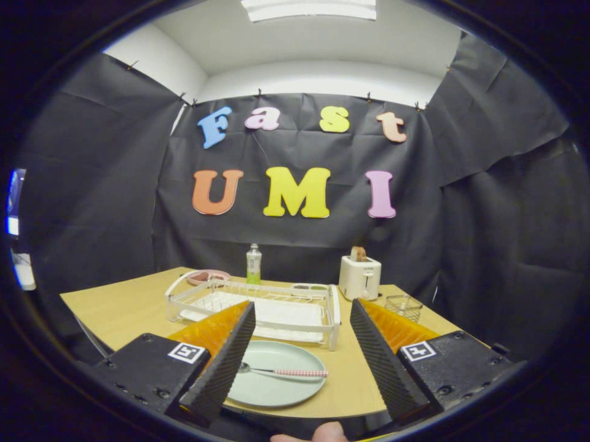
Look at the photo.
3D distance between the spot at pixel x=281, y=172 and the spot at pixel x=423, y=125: 1024 mm
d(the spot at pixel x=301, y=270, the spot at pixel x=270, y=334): 610 mm
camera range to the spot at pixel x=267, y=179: 1015 mm
